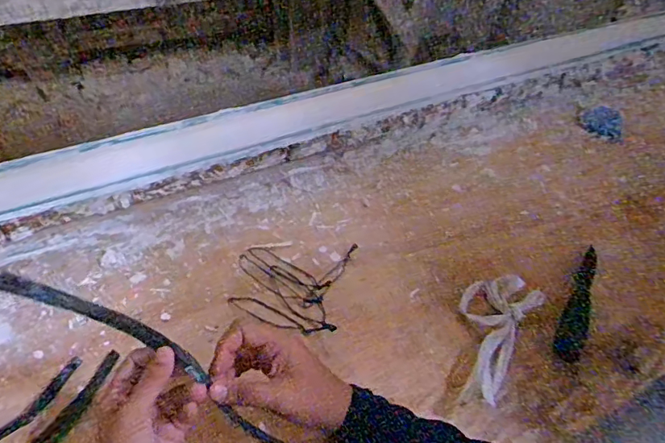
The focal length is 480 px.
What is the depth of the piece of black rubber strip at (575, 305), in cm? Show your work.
Opposite edges: (593, 247), (562, 361)
True span: about 14.2 cm
Span in pixels = sqrt((593 - 562)^2 + (361 - 247)^2) = 118 px
Distance from the camera = focal length * true span / span in pixels = 480 * 14.2 / 118 = 57.8 cm
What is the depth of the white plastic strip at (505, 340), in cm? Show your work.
Opposite edges: (517, 275), (459, 400)
True span: about 15.5 cm
Span in pixels = sqrt((517 - 459)^2 + (400 - 275)^2) = 138 px
Distance from the camera = focal length * true span / span in pixels = 480 * 15.5 / 138 = 53.9 cm
